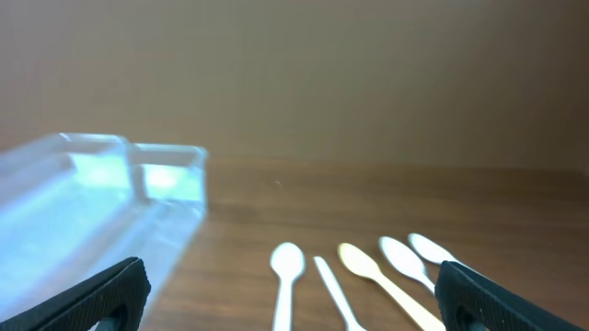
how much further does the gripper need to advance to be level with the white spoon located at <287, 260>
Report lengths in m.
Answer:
0.212 m.
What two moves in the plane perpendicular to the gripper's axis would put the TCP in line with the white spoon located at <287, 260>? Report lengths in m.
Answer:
0.006 m to the left; 0.188 m down.
